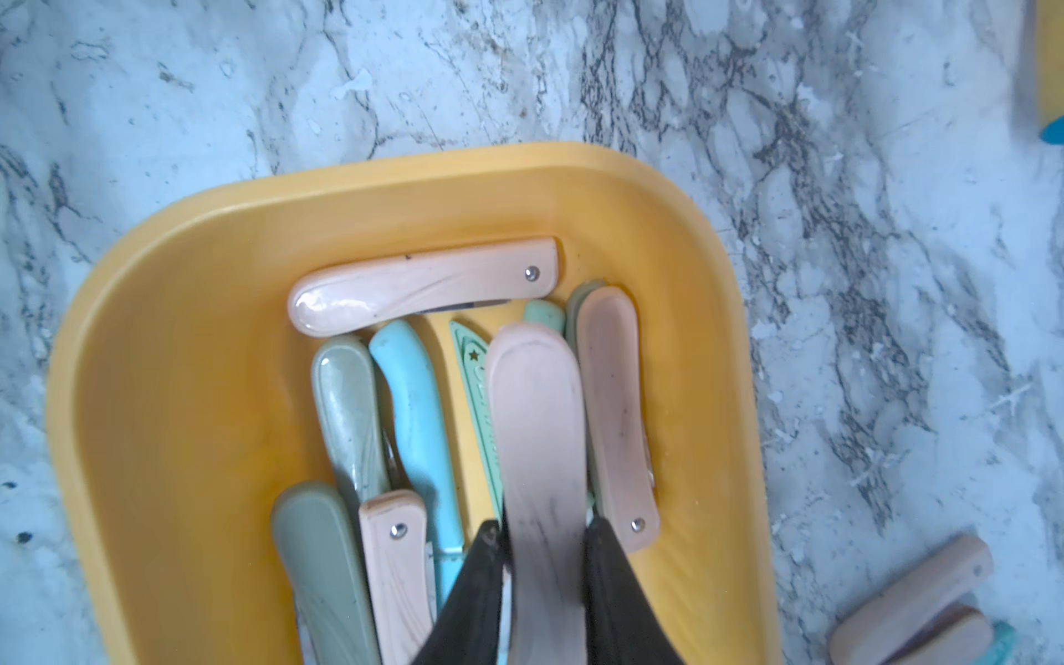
> how long the pink knife set crosswise near (425, 284) is? Measure in cm. Roughly is fine. Digits only.
10
> Work out how far the pink knife set crosswise near (425, 284) is from the camera's viewpoint. Measure in cm. Roughly is fine. Digits only.
14
> How far does the pink fruit knife near (538, 431) sit from the pink knife set crosswise near (425, 284)? Measure in cm. Roughly is fine. Digits only.
8
